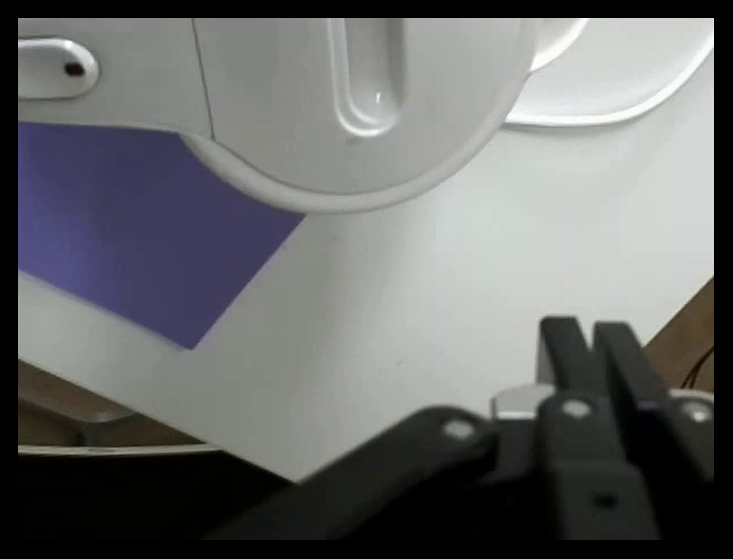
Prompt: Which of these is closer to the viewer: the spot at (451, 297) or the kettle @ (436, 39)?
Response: The kettle @ (436, 39).

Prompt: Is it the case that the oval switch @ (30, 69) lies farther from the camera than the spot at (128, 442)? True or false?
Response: False.

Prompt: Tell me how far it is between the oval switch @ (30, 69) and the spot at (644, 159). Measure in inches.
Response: Roughly 15.8 in.

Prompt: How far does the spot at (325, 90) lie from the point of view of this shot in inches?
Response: Roughly 9.7 in.

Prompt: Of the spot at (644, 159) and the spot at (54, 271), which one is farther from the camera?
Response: The spot at (644, 159).

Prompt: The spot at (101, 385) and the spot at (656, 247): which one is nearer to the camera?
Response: The spot at (101, 385).

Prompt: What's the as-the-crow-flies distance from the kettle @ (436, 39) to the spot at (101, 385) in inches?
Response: Roughly 12.8 in.

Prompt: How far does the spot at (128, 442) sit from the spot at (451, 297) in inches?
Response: Roughly 38.9 in.

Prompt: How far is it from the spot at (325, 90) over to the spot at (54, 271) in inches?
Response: Roughly 9.9 in.

